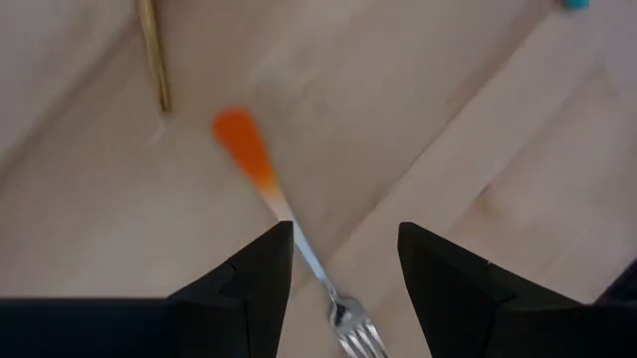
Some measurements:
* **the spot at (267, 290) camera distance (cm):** 7.1
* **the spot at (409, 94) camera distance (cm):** 16.7
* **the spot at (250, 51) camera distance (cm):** 14.1
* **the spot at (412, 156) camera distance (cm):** 17.6
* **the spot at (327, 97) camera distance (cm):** 15.6
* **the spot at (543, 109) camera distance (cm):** 19.2
